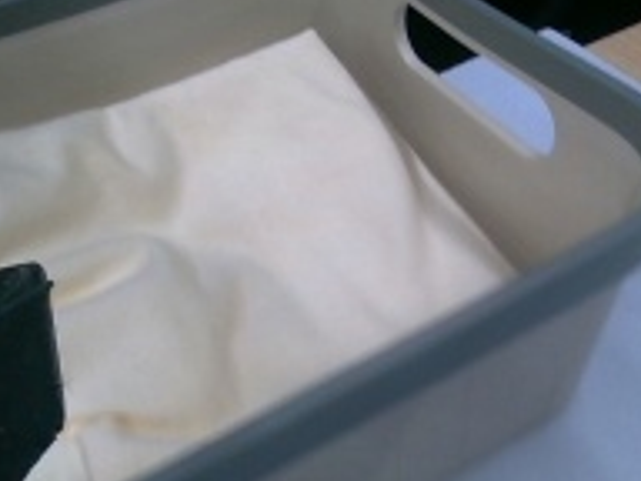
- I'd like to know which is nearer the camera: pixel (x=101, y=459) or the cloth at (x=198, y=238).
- I'd say pixel (x=101, y=459).
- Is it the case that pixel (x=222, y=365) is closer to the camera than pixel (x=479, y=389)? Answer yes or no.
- No.
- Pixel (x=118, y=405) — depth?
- 22.3 cm from the camera.
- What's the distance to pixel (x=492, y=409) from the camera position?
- 18.8 cm.
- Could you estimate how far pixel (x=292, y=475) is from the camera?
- It's roughly 15.3 cm from the lens.
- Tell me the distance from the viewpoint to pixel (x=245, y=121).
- Estimated at 29.0 cm.
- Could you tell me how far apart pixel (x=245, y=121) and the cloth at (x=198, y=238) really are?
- I'd say 5.3 cm.
